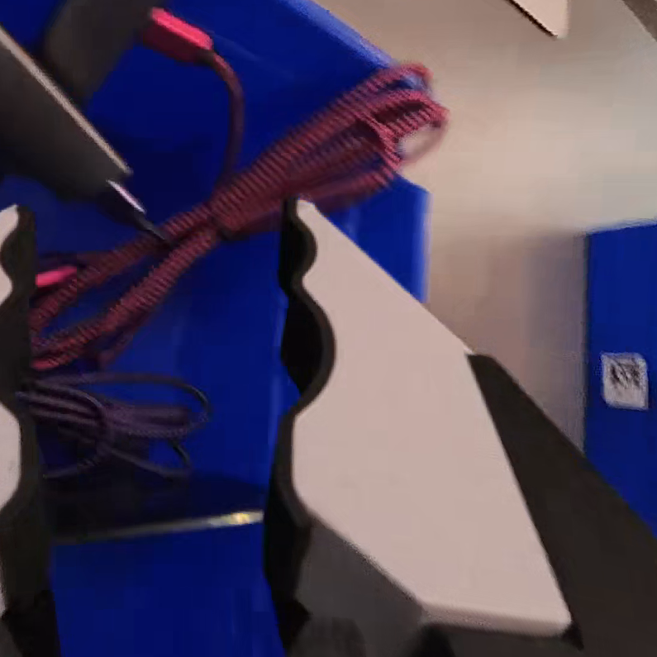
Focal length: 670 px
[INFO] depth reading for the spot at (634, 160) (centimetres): 80.0
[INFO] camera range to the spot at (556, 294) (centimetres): 62.8
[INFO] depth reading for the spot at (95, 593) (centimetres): 24.0
